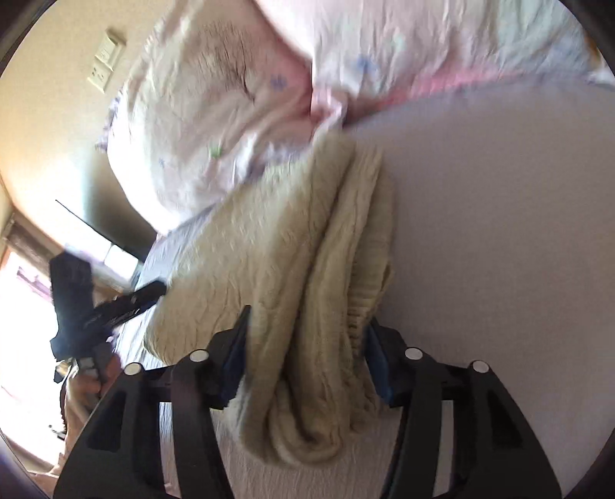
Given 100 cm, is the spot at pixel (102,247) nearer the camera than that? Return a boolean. False
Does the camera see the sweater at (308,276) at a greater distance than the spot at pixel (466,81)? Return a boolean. False
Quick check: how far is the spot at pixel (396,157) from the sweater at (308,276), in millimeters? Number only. 151
